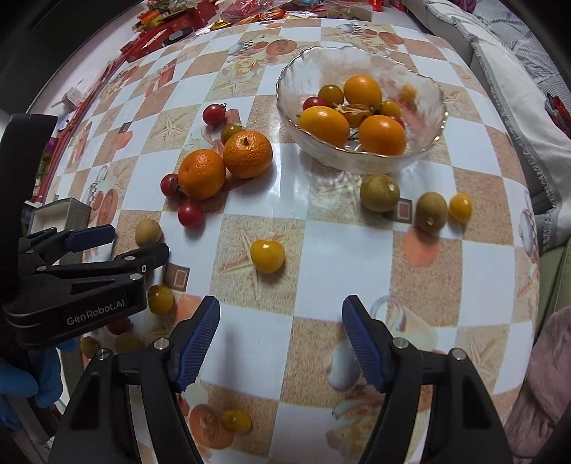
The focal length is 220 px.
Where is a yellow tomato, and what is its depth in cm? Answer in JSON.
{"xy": [267, 256], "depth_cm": 13.3}
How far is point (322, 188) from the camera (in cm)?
15.3
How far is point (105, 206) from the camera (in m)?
0.193
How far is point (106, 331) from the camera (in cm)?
16.1
